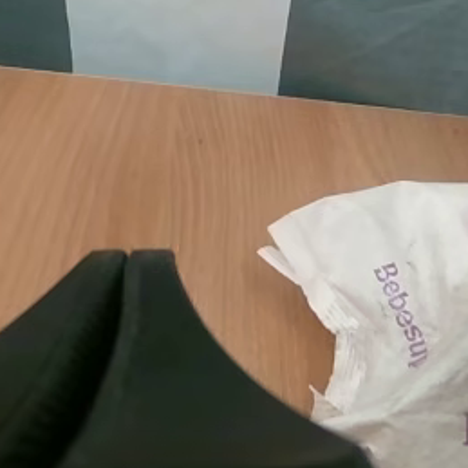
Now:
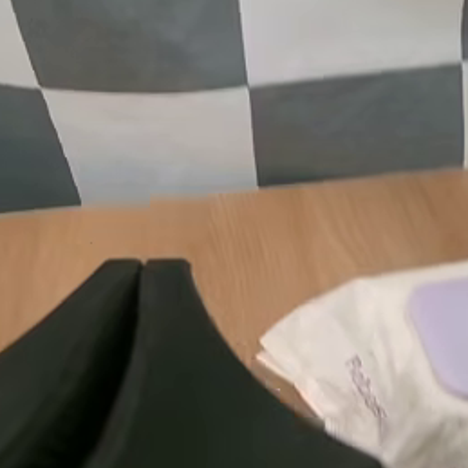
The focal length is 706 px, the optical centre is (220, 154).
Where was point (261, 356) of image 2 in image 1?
[264, 252]
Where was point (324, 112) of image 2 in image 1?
[374, 21]
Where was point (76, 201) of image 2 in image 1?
[67, 67]
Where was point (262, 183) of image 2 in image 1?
[283, 91]
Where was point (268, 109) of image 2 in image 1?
[311, 1]
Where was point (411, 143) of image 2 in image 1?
[464, 80]
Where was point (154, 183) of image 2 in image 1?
[159, 67]
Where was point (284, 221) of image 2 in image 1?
[304, 132]
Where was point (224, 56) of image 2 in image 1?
out of view
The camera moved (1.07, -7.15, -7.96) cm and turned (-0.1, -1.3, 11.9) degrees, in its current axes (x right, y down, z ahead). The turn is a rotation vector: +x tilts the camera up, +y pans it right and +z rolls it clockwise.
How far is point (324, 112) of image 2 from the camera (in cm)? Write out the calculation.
Same point in image 1: (374, 21)
Lens distortion: small
Without the rotation = (374, 21) rotated by (0.1, 1.3, -11.9) degrees = (360, -12)
Parallax in y = -12 - 112 = -124 px
Pixels from centre = -12 - 154 = -166 px
Depth = (focal length × move down - pixels from centre × move ahead) / parallax = (706 × (-7.15) - (-166) × (-7.96)) / (-124) = (-5047.9 - 1321.36) / (-124) = -6369.26 / (-124) = 51.4 cm
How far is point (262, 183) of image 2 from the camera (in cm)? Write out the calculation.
Same point in image 1: (283, 91)
Lens distortion: small
Without the rotation = (283, 91) rotated by (0.1, 1.3, -11.9) degrees = (285, 76)
Parallax in y = 76 - 183 = -107 px
Pixels from centre = 76 - 154 = -78 px
Depth = (focal length × move down - pixels from centre × move ahead) / parallax = (706 × (-7.15) - (-78) × (-7.96)) / (-107) = (-5047.9 - 620.88) / (-107) = -5668.78 / (-107) = 53.0 cm
